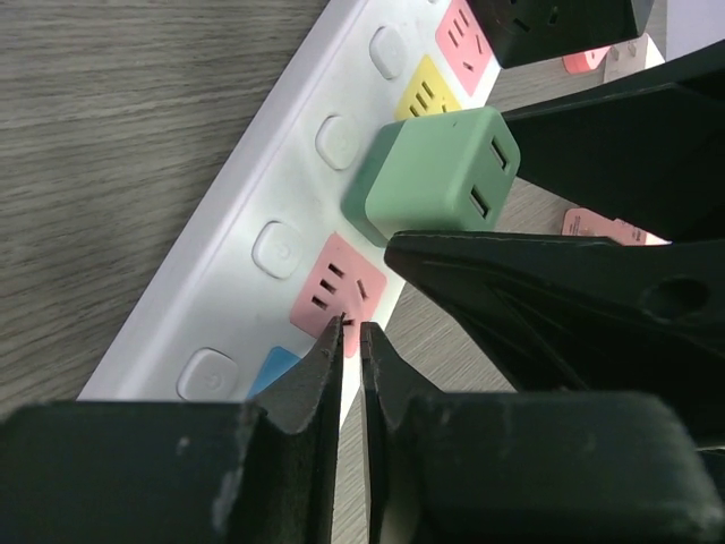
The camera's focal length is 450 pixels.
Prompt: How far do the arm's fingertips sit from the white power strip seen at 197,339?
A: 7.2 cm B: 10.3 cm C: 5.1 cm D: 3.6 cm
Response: C

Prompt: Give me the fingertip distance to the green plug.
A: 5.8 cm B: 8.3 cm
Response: A

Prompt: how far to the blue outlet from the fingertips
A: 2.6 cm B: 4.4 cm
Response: A

